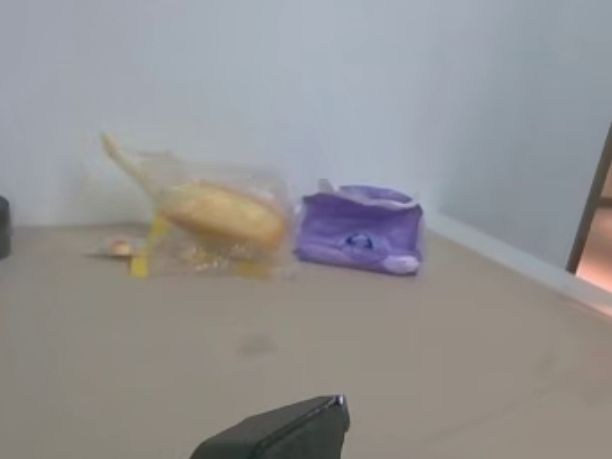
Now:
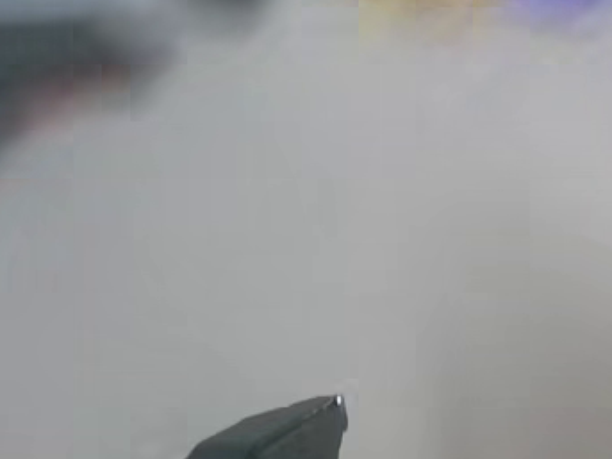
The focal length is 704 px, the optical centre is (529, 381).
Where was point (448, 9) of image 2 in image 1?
[237, 256]
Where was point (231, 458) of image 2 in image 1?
on the gripper
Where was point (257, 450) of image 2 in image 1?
on the gripper
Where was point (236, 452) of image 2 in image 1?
on the gripper
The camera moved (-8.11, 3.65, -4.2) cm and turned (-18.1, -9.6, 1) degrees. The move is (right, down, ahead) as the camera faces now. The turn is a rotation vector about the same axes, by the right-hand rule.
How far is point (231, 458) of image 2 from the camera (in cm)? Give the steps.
Same point in image 1: it moves with the camera, so can't triangulate
Depth by eye: about 7.3 cm
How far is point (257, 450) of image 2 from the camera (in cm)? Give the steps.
Same point in image 1: it moves with the camera, so can't triangulate
Depth by eye: about 7.5 cm
